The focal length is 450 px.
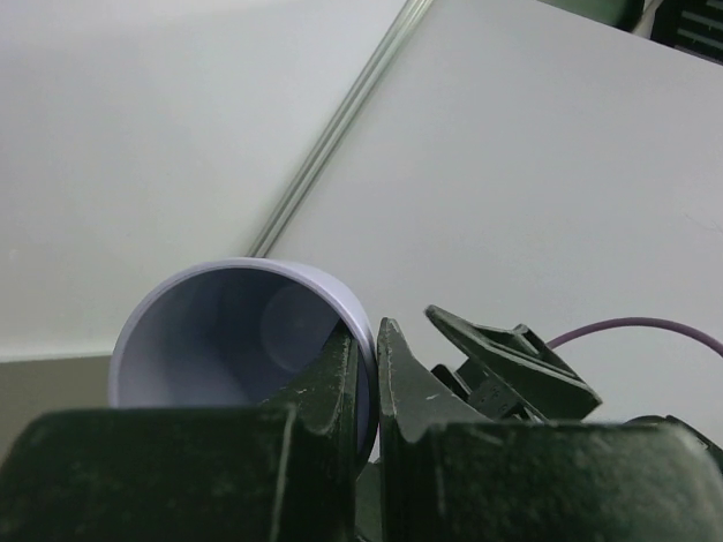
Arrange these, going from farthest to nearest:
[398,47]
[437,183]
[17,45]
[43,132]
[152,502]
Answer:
[398,47] > [437,183] > [43,132] > [17,45] > [152,502]

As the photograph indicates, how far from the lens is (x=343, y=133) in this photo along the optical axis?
915 millimetres

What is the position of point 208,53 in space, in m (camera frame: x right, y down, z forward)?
(-0.224, -0.318, 0.655)

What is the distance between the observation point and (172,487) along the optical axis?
0.03 m

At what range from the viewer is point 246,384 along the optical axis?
0.590 feet

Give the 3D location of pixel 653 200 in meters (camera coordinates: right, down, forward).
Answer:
(0.416, -0.101, 0.632)

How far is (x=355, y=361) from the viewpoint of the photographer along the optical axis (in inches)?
4.10

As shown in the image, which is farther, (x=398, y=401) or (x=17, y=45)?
(x=17, y=45)

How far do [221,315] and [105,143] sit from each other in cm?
57.8

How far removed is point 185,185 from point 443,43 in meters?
0.53

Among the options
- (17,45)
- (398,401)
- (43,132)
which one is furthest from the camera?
(43,132)

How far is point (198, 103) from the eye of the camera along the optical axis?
0.69 metres

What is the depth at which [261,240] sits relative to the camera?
0.96 m

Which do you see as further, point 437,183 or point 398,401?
point 437,183

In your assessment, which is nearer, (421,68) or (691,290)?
(691,290)

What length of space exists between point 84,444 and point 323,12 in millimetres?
857

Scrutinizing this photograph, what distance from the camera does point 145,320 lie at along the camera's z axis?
134 mm

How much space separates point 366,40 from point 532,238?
500 mm

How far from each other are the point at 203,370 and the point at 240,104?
2.209 feet

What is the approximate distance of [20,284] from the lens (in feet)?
2.12

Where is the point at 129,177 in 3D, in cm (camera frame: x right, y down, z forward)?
(-34.9, -14.1, 67.7)

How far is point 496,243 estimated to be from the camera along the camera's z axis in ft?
2.42

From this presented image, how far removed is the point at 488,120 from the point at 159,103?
521 millimetres
